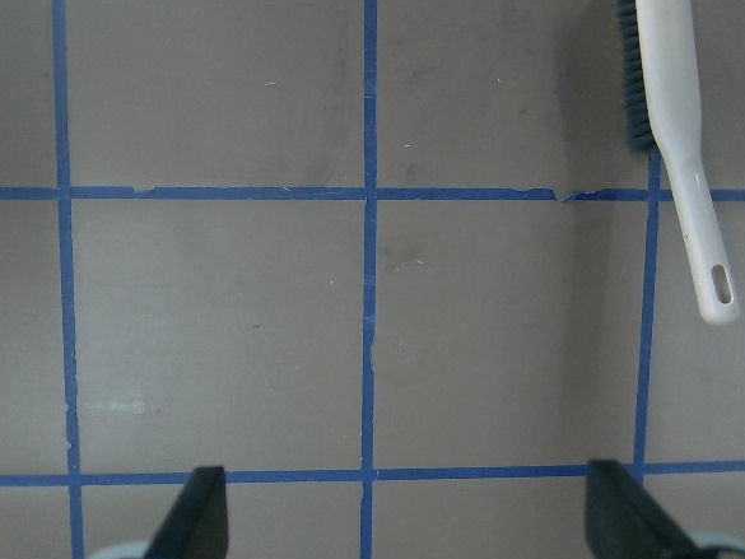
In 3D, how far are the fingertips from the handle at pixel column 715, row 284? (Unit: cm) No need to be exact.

approx. 36 cm

